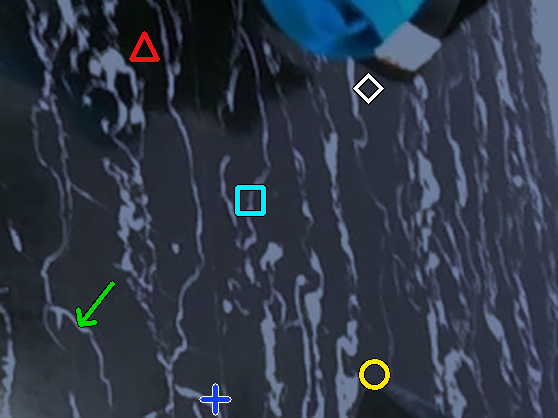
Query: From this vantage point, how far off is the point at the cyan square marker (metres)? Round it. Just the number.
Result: 0.51
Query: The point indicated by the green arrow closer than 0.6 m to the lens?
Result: yes
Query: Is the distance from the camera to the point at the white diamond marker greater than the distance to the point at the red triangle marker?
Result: yes
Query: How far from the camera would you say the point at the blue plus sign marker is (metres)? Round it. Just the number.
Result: 0.45
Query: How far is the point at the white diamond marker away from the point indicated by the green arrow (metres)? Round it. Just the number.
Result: 0.32
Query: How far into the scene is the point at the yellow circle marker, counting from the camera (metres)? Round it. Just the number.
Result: 0.57
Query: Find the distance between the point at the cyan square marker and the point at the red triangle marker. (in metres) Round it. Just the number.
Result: 0.11
